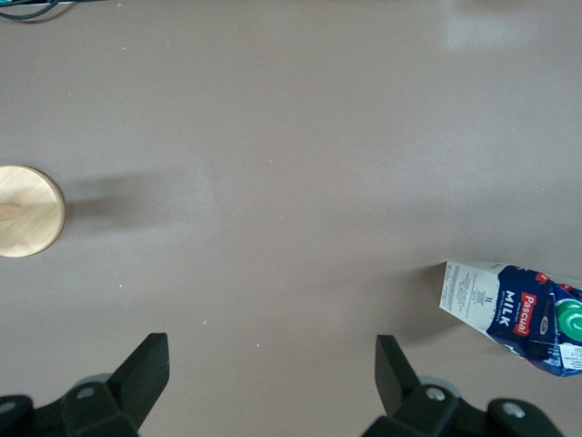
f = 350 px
**Depth to the spot at pixel column 376, row 118, please.
1. 84.8 cm
2. 50.1 cm**
2.

**Is distance camera to the carton at column 518, row 307 smaller than 90 cm?
1. No
2. Yes**
2.

**Estimate the distance between the camera and the spot at pixel column 426, row 221.
1. 233.2 cm
2. 51.0 cm
3. 23.9 cm
4. 109.1 cm**
2.

**For the log: distance between the carton at column 518, row 307 and the spot at pixel column 511, row 236?
1. 18.3 cm
2. 9.9 cm
3. 33.7 cm**
1.

**Has the spot at pixel column 511, row 236 got more than 20 cm of space between it and the camera?
1. Yes
2. No**
1.

**For this image, determine the depth of the spot at pixel column 462, row 350.
1. 25.1 cm
2. 52.2 cm**
2.

**The spot at pixel column 261, row 144 is how far from the camera?
1. 49.6 cm
2. 24.2 cm**
1.

